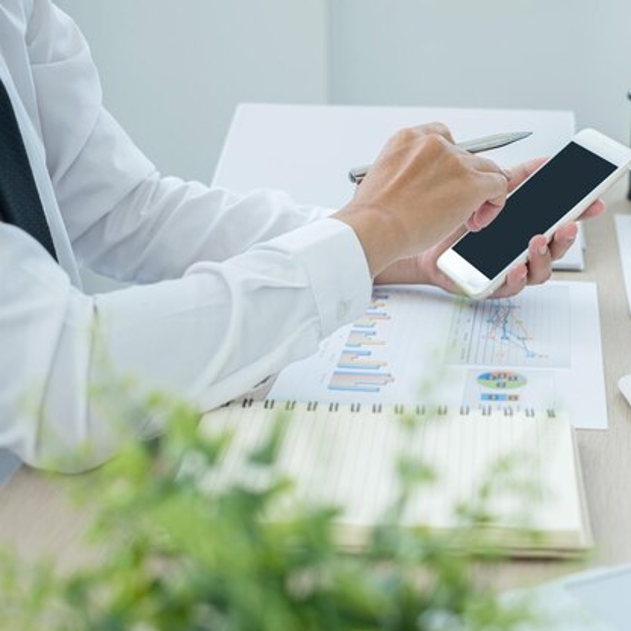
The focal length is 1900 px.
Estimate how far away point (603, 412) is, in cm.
113.6
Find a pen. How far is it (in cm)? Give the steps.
Location: (463, 146)
Edge pixels: (348, 176), (531, 132)
Size in pixels = √((531 - 348)² + (176 - 132)²) = 188 px
True size ≈ 14.3 cm
Depth = focal length × true size / size in pixels = 1900 × 14.3 / 188 = 144.5 cm
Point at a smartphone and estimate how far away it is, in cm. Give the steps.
Location: (536, 211)
Edge pixels: (454, 282), (619, 142)
Size in pixels = √((619 - 454)² + (282 - 142)²) = 216 px
True size ≈ 15.0 cm
Depth = focal length × true size / size in pixels = 1900 × 15.0 / 216 = 131.9 cm
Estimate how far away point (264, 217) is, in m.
1.381
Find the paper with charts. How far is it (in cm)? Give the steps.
Location: (463, 354)
Edge pixels: (279, 376), (599, 348)
Size in pixels = √((599 - 279)² + (376 - 348)²) = 321 px
True size ≈ 20.6 cm
Depth = focal length × true size / size in pixels = 1900 × 20.6 / 321 = 121.9 cm
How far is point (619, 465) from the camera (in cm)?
107.8
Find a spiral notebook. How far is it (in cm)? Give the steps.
Location: (435, 442)
Edge pixels: (202, 427), (583, 497)
Size in pixels = √((583 - 202)² + (497 - 427)²) = 387 px
True size ≈ 21.1 cm
Depth = focal length × true size / size in pixels = 1900 × 21.1 / 387 = 103.6 cm
